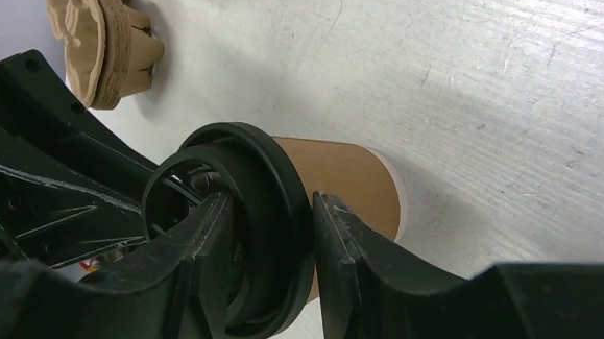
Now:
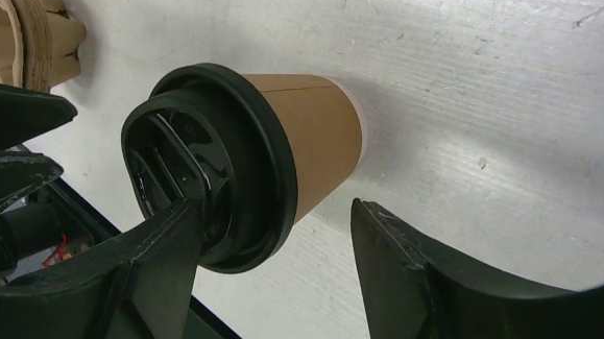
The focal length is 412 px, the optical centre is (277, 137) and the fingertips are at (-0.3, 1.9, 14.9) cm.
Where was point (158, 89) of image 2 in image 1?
[191, 138]
